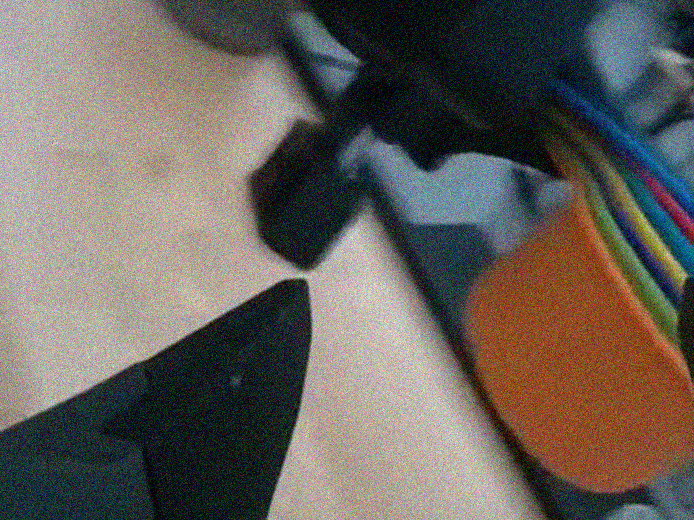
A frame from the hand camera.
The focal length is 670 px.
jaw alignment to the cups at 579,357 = 33 mm to the right; 57 mm down
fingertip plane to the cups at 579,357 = 68 mm
